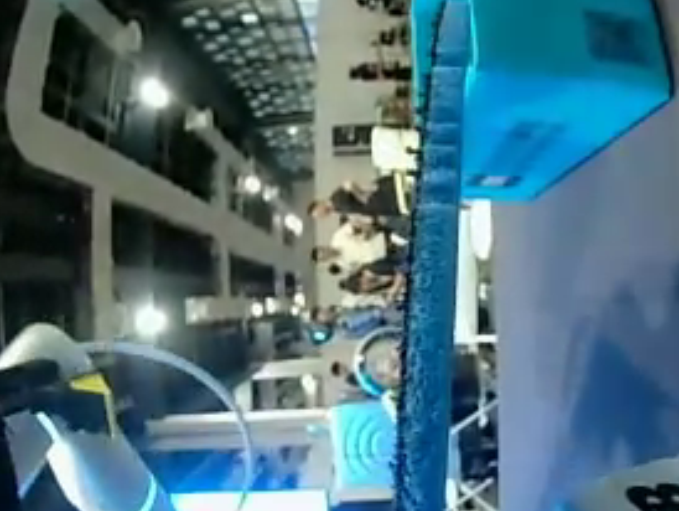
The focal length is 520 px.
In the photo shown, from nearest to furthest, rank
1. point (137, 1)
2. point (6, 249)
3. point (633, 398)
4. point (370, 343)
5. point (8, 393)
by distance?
1. point (8, 393)
2. point (633, 398)
3. point (370, 343)
4. point (6, 249)
5. point (137, 1)

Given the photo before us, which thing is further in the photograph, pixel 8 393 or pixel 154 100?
pixel 154 100

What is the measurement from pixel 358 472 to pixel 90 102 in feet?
19.319

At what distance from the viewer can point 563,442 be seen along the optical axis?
523 mm

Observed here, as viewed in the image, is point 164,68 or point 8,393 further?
point 164,68

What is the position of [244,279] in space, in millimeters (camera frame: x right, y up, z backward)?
(-1466, -321, -7975)

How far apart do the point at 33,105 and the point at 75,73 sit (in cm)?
91.4

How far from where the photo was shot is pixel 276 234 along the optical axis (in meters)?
8.117

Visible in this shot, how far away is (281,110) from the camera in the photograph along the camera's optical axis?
330.52 inches

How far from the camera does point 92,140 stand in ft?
20.792

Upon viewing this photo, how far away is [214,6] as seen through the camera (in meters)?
7.294

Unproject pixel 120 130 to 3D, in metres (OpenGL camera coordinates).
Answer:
(-3.138, 1.927, -6.922)

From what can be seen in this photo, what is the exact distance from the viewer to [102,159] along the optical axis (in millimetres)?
6559

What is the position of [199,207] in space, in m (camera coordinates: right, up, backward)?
(-2.217, 0.837, -8.117)

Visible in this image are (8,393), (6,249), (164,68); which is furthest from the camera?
(164,68)

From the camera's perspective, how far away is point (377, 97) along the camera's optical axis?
7333 millimetres

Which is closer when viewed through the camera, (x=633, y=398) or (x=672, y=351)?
(x=672, y=351)

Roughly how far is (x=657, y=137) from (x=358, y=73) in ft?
24.173

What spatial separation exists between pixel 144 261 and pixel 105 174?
57.27 inches

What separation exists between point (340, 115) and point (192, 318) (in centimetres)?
369.5

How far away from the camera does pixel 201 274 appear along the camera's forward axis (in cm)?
796.0

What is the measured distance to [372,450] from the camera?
9.804ft

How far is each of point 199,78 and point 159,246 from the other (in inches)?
113.32
